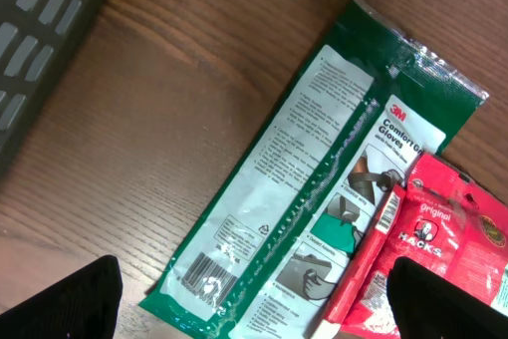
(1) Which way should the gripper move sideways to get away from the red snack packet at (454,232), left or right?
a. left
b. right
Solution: a
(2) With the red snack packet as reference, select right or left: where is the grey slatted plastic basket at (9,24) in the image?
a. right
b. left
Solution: b
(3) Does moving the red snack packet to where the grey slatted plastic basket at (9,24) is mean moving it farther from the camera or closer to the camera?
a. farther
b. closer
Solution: b
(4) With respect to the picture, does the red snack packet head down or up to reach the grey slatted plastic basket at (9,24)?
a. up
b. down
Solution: a
